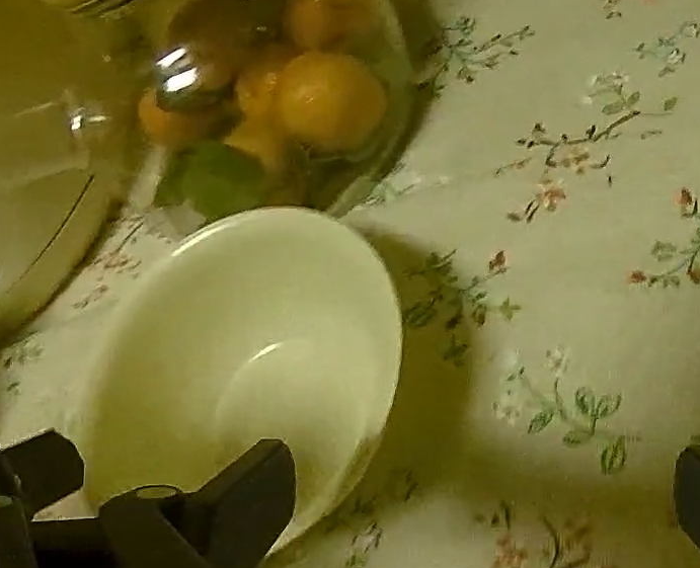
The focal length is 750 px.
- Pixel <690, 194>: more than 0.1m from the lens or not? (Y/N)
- Y
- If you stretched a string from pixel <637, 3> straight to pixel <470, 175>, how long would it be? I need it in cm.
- 11.5cm
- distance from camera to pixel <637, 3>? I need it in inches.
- 11.7in
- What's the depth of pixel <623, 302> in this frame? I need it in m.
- 0.231m
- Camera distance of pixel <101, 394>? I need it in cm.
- 24.9cm
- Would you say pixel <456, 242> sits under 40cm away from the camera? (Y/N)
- Y
